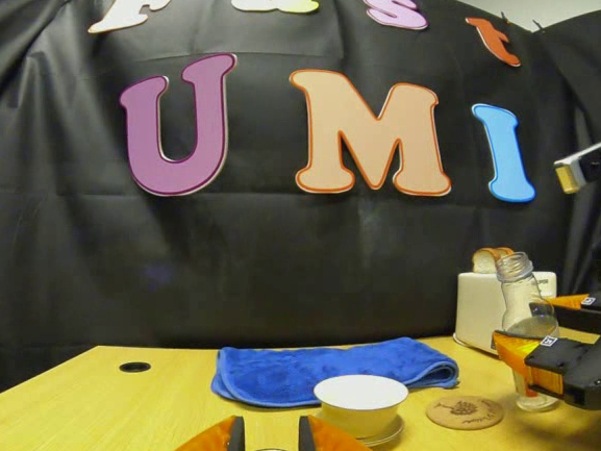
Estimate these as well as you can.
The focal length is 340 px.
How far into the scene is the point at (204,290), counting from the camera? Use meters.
About 0.609 m
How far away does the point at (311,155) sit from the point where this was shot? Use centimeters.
About 64.9 cm
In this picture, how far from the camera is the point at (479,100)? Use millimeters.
About 765 mm
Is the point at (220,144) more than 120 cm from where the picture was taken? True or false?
False
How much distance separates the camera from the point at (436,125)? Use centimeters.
About 71.9 cm
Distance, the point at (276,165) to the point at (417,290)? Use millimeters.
About 406 mm
